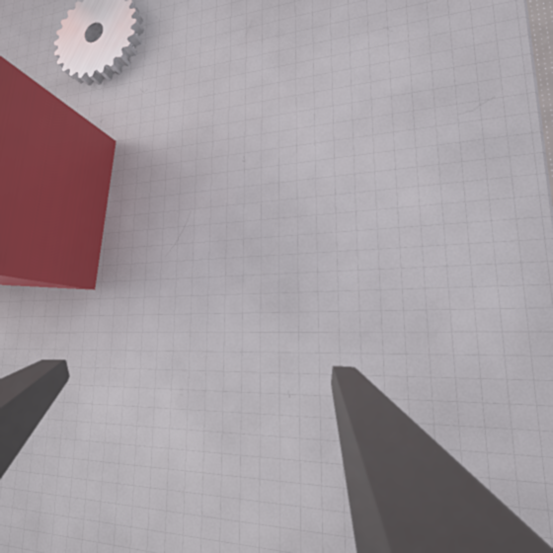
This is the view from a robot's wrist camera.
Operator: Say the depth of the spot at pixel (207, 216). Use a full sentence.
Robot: The spot at pixel (207, 216) lies at roughly 18.6 cm from the camera.
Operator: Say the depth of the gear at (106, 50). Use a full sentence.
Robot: The gear at (106, 50) lies at roughly 21.3 cm from the camera.
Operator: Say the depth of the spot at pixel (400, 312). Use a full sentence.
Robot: The spot at pixel (400, 312) lies at roughly 15.4 cm from the camera.
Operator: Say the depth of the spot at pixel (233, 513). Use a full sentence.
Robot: The spot at pixel (233, 513) lies at roughly 16.0 cm from the camera.
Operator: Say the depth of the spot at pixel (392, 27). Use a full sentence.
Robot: The spot at pixel (392, 27) lies at roughly 17.5 cm from the camera.
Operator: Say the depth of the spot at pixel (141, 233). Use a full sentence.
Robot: The spot at pixel (141, 233) lies at roughly 19.6 cm from the camera.
